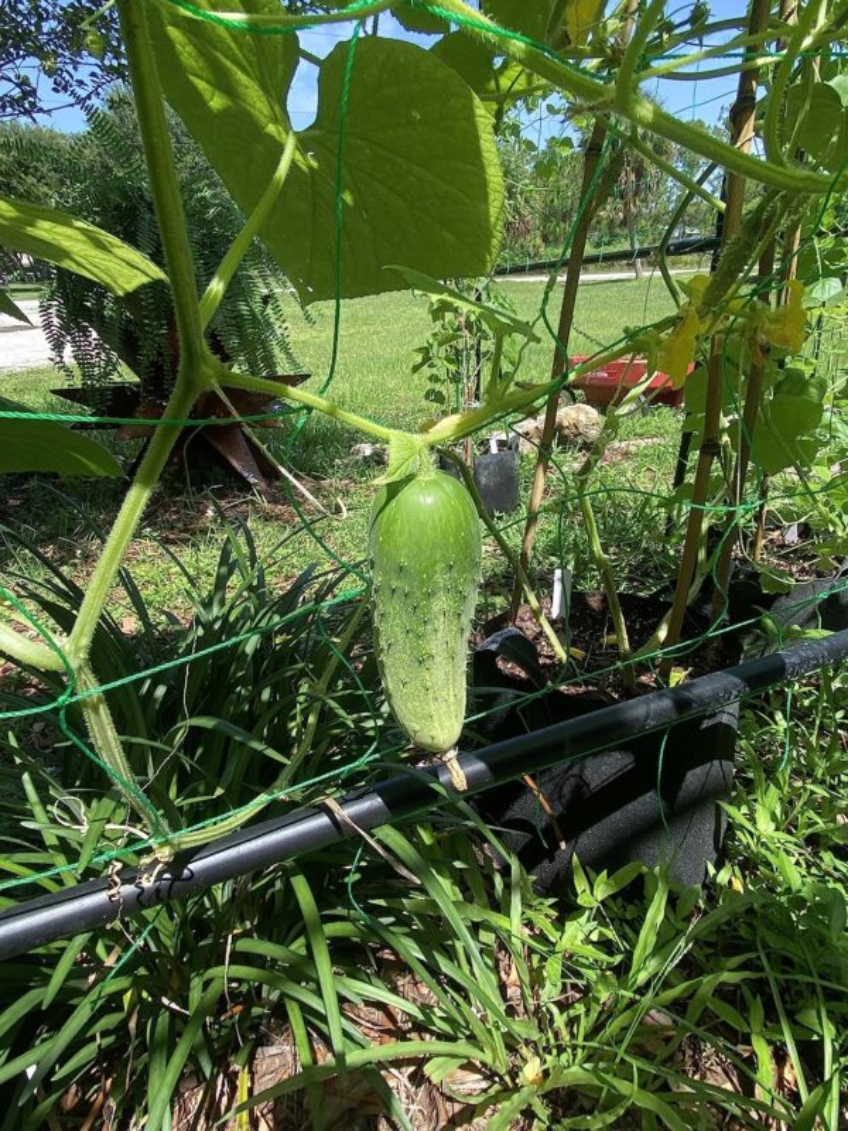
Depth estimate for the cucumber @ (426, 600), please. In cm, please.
44.0 cm.
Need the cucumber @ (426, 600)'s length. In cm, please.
I'd say 12.0 cm.
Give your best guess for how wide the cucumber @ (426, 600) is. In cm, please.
roughly 4.4 cm
